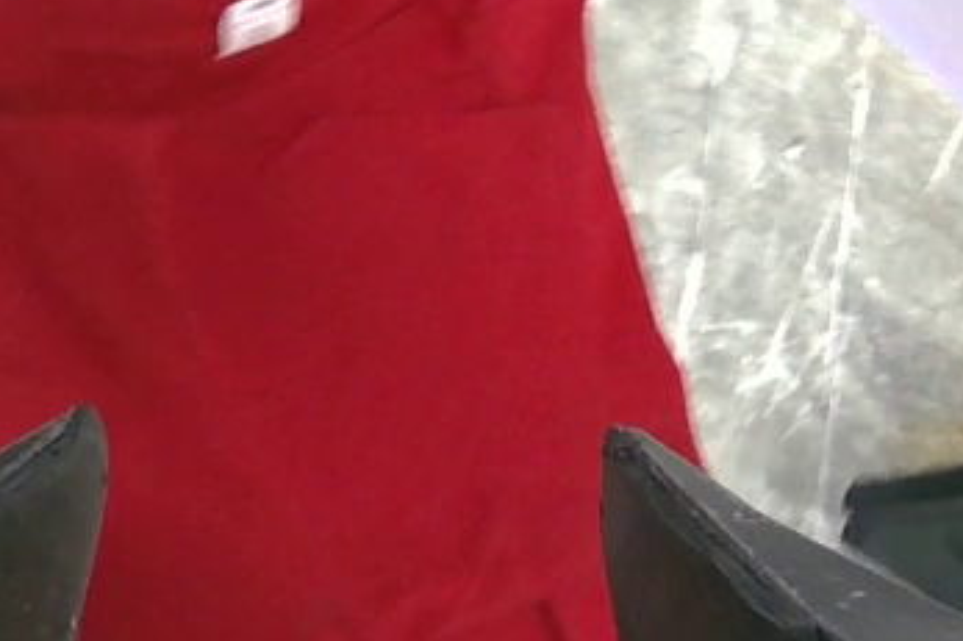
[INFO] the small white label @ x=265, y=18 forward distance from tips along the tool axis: 9.3 in
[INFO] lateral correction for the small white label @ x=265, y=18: Left
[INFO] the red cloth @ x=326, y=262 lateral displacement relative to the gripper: Left 0.8 in
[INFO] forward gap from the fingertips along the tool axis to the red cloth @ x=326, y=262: 6.9 in
